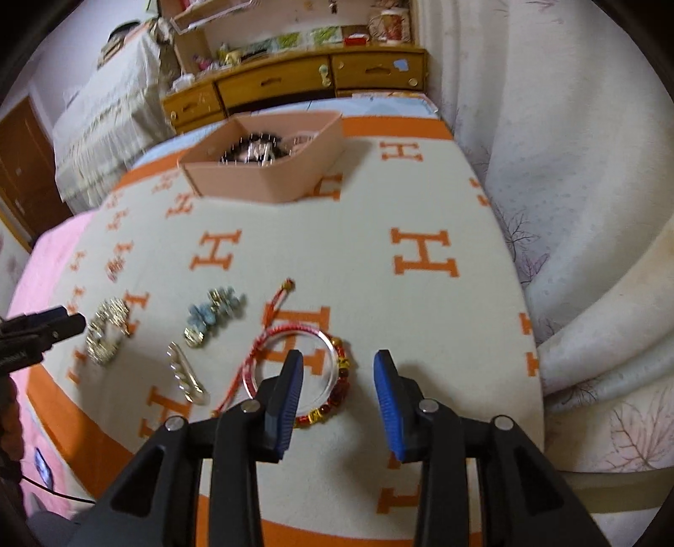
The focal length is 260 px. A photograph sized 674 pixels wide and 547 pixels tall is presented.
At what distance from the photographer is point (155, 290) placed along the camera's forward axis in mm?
196

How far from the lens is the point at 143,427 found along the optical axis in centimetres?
13.1

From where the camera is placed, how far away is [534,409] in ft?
0.36

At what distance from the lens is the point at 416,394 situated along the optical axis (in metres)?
0.09

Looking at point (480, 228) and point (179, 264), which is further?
point (179, 264)

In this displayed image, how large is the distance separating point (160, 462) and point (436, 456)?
8.0 centimetres

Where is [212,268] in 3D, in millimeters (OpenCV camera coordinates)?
(-105, -18, 198)

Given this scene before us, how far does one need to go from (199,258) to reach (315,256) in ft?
0.36

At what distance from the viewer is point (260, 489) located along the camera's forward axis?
10.9 centimetres

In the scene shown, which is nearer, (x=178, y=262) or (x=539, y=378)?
(x=539, y=378)

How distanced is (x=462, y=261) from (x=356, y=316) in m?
0.09

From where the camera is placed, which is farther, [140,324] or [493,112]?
[493,112]

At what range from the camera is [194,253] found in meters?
0.21

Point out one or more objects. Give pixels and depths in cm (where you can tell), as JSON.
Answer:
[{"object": "pearl clip", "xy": [185, 373], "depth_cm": 15.1}, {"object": "blue clip", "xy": [215, 314], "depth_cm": 16.4}, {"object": "red bracelet", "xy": [337, 366]}]

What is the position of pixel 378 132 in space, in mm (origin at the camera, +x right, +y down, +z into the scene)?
(52, -203, 285)

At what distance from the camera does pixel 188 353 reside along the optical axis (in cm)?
16.0

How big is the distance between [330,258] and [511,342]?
0.14 m

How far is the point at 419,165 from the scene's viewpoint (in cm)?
23.7
